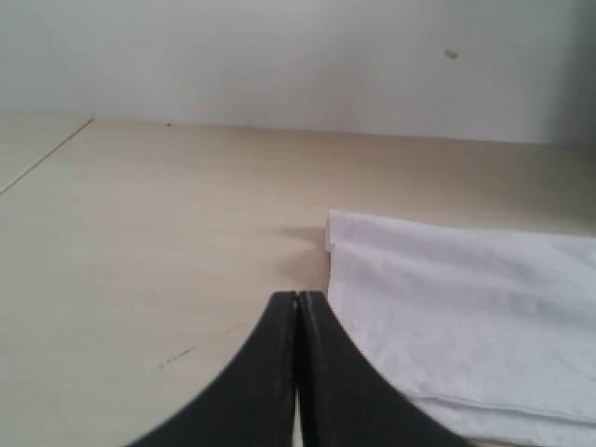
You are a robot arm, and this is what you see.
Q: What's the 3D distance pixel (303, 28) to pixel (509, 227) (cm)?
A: 35.8 centimetres.
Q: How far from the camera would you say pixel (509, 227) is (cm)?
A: 47.7 centimetres.
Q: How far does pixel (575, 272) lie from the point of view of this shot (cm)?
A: 40.8 centimetres.
